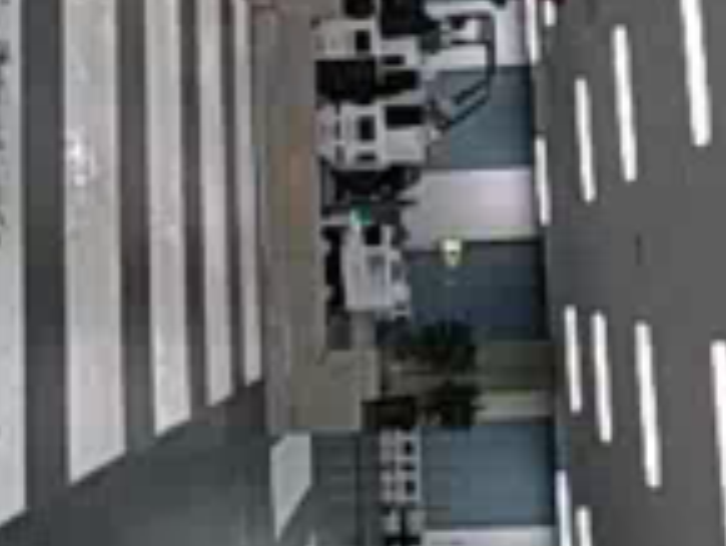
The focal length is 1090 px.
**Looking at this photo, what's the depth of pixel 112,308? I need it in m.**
About 3.556 m

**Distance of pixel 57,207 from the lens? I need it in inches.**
About 120.4 in

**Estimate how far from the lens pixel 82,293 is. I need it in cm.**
About 325.1 cm

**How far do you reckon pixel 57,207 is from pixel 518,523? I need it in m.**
About 10.927 m

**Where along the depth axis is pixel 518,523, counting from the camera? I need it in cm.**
About 1320.3 cm

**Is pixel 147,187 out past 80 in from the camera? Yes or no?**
Yes

